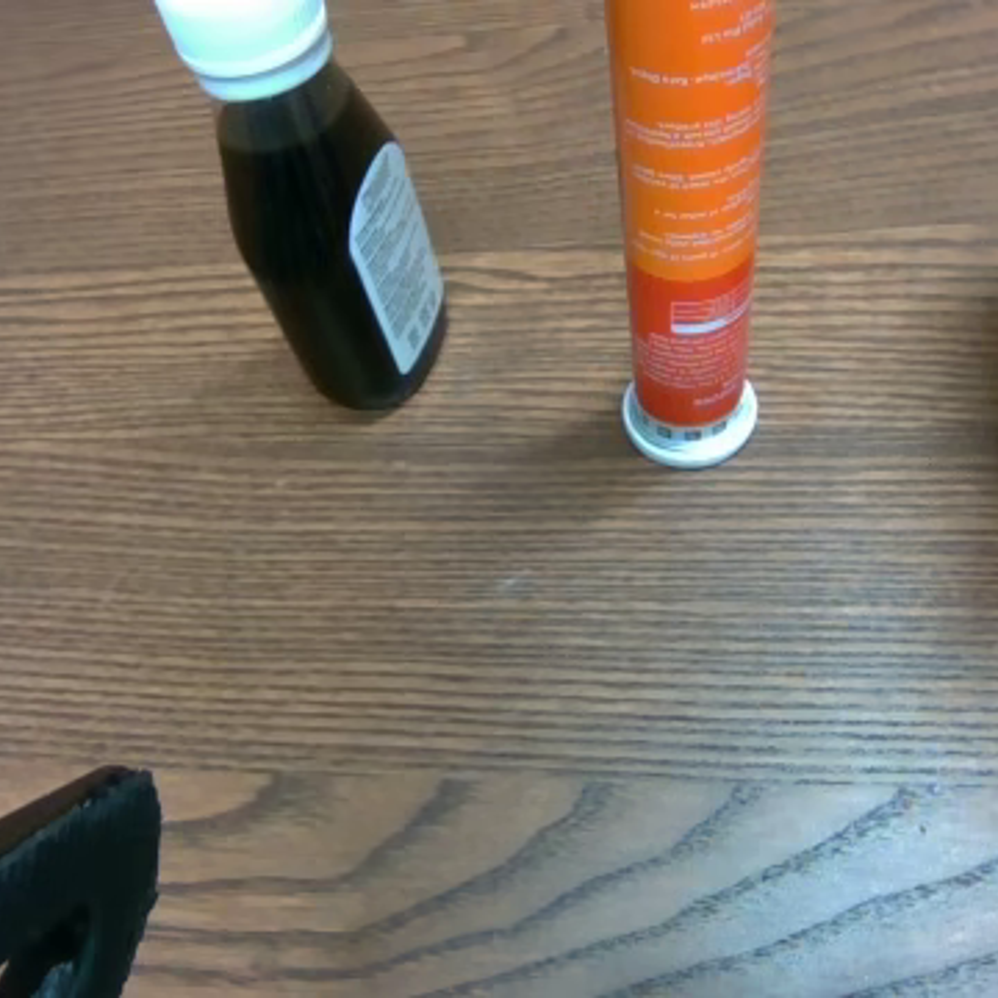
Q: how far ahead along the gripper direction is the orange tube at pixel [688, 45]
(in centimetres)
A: ~8.4 centimetres
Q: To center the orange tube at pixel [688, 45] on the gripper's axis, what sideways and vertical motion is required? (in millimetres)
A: right by 16 millimetres; up by 75 millimetres
